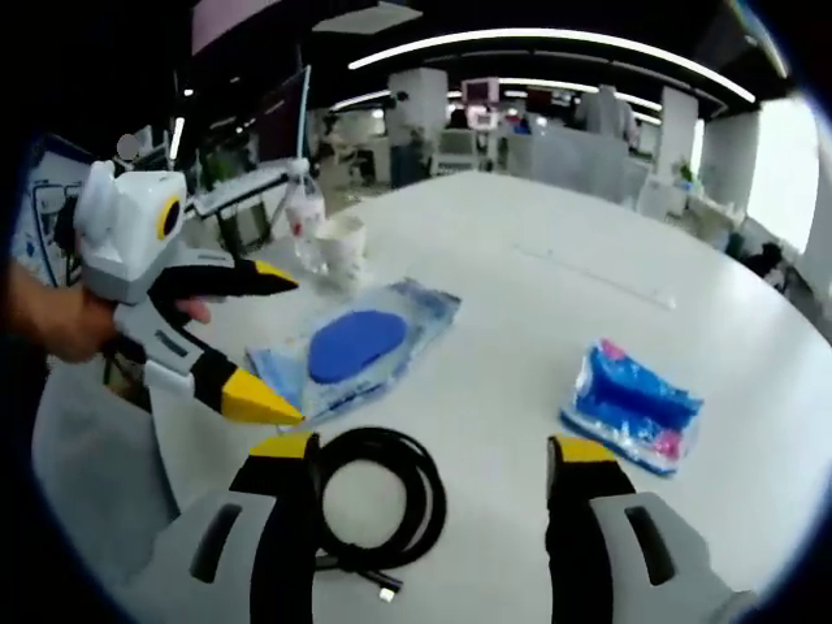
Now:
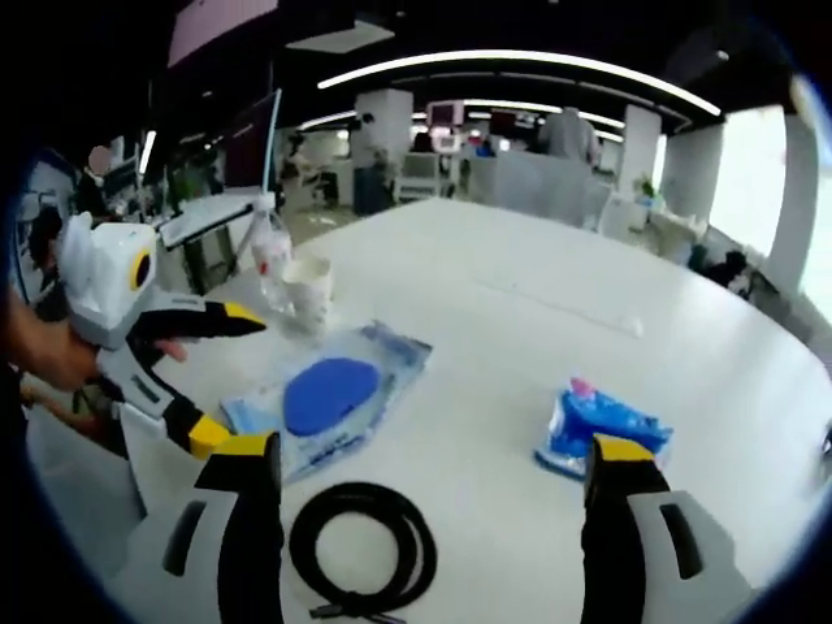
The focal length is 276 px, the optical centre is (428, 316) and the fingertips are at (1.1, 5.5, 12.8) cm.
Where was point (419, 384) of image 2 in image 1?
[447, 338]
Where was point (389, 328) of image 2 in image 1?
[420, 284]
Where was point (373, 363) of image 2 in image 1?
[402, 315]
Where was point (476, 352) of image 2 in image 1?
[507, 311]
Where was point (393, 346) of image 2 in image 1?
[423, 300]
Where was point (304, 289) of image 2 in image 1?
[337, 245]
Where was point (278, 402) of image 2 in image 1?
[304, 351]
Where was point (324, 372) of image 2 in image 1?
[352, 323]
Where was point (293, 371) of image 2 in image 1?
[321, 322]
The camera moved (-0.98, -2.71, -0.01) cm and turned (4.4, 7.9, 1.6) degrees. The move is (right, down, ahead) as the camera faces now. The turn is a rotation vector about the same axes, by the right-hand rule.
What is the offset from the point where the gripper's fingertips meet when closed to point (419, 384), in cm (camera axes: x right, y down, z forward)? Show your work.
Same point in image 1: (447, 338)
Lens distortion: too large to triangulate
Depth by eye ≈ 28.3 cm
Right of the camera ≈ -0.9 cm
Down from the camera ≈ 7.2 cm
Offset = (right, down, depth) - fingertips = (-0.9, 7.2, 28.3) - (1.1, 5.5, 12.8) = (-2.0, 1.7, 15.5) cm
If I closed now, would that point be between the fingertips? no
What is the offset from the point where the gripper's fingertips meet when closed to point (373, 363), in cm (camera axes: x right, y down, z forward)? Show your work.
Same point in image 1: (402, 315)
Lens distortion: small
With the camera's turn undone = (402, 315) rotated by (-4.4, -7.9, -1.6) degrees = (363, 338)
Disparity in y = 338 - 363 = -25 px
Pixels from centre = 338 - 316 = 22 px
Depth = (focal length * move down - pixels from centre * move ahead) / disparity = (276 * (-2.71) - 22 * (-0.01)) / (-25) = (-747.96 - (-0.22)) / (-25) = -747.74 / (-25) = 29.9 cm
Right of the camera = (x - centre x) * depth / focal length = (373 - 428) * 29.9 / 276 = -6.0 cm
Down from the camera = (y - centre y) * depth / focal length = (363 - 316) * 29.9 / 276 = 5.1 cm
Offset = (right, down, depth) - fingertips = (-6.0, 5.1, 29.9) - (1.1, 5.5, 12.8) = (-7.1, -0.4, 17.1) cm
If I closed now, would that point be between the fingertips? no
